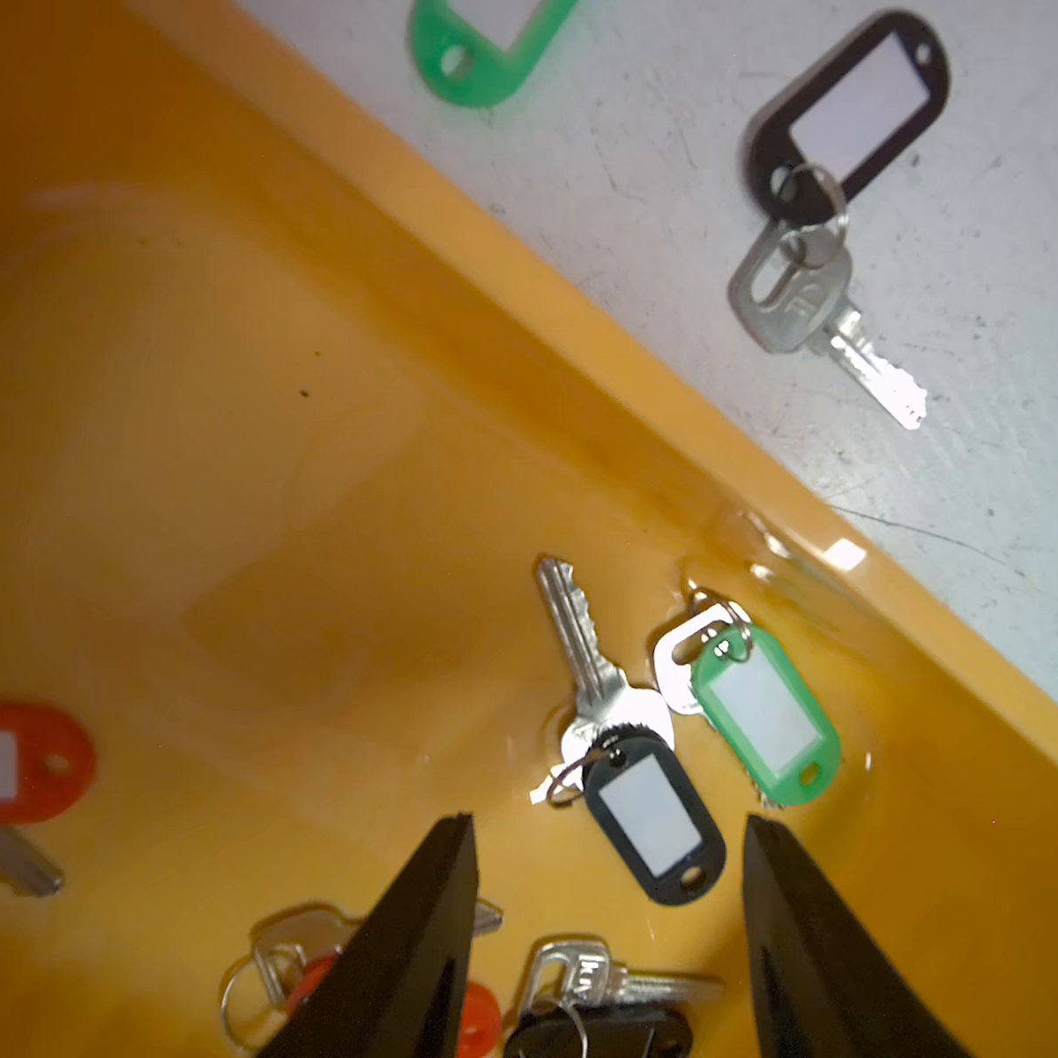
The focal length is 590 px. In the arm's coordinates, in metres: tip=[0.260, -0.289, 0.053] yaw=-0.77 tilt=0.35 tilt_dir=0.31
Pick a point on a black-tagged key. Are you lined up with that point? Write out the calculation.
Black-tagged key: pixel (640, 795)
Where the gripper would land: (576, 735)
Offset right in the image ≈ 0.015 m
Offset up in the image ≈ -0.014 m
Image right, in the arm's axes = (cos(yaw), sin(yaw)) = (cos(-0.77), sin(-0.77)) = (0.718, -0.696)
Image up, in the arm's axes = (-sin(yaw), cos(yaw)) = (0.696, 0.718)
Move = offset right × image right + offset up × image up = 0.015 × (0.718, -0.696) + (-0.014) × (0.696, 0.718) = (0.001, -0.020) m
Goal = tip + move = (0.260, -0.289) + (0.001, -0.020) = (0.261, -0.309) m
Distance to move = √(0.001² + (-0.020)²) = 0.02002 m
Lined up (within 0.02 m)? 0.02002 ≥ 0.02, so no
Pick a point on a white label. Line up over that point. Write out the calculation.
White label: pixel (858, 115)
Where the gripper would land: (576, 735)
Offset right in the image ≈ 0.058 m
Offset up in the image ≈ 0.120 m
Image right, in the arm's axes = (cos(yaw), sin(yaw)) = (cos(-0.77), sin(-0.77)) = (0.718, -0.696)
Image up, in the arm's axes = (-sin(yaw), cos(yaw)) = (0.696, 0.718)
Move = offset right × image right + offset up × image up = 0.058 × (0.718, -0.696) + 0.120 × (0.696, 0.718) = (0.125, 0.046) m
Goal = tip + move = (0.260, -0.289) + (0.125, 0.046) = (0.385, -0.243) m
Distance to move = √(0.125² + 0.046²) = 0.133 m
Lined up to begin with (within 0.02 m)? 0.133 ≥ 0.02, so no
